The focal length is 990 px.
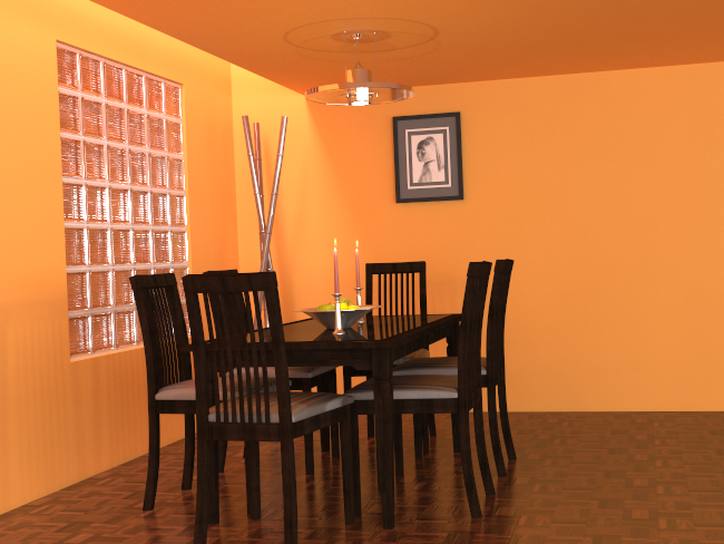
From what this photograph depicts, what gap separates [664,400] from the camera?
4.87 meters

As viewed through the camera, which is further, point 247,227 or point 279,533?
point 247,227

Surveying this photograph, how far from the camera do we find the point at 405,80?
500cm

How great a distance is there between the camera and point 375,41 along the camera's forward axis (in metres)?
4.07

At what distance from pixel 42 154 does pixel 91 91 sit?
484 millimetres

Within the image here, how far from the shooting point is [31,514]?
3426 millimetres

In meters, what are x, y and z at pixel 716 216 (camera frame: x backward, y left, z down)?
(-4.78, -1.74, -0.27)

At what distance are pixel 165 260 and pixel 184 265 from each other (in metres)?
0.18

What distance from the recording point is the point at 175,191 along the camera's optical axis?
4.83 meters

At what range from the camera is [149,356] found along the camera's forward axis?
339cm

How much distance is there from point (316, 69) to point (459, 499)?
2.22 m

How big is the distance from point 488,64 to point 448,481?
204 cm

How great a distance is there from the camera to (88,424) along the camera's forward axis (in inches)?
157

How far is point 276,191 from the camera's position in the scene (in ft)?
16.7

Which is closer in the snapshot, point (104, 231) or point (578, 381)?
point (104, 231)

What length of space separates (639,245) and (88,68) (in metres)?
2.72

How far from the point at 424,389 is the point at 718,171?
243 centimetres

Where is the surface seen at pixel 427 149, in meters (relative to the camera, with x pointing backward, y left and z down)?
(-5.16, -0.34, -0.64)

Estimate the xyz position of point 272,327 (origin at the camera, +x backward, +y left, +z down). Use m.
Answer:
(-2.73, 0.25, 0.15)

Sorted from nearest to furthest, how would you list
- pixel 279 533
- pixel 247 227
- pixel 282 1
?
pixel 279 533 → pixel 282 1 → pixel 247 227

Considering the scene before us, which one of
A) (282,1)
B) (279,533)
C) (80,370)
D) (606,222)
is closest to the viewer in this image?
(279,533)

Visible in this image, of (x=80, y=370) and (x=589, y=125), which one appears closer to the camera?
(x=80, y=370)

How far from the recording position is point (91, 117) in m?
4.12
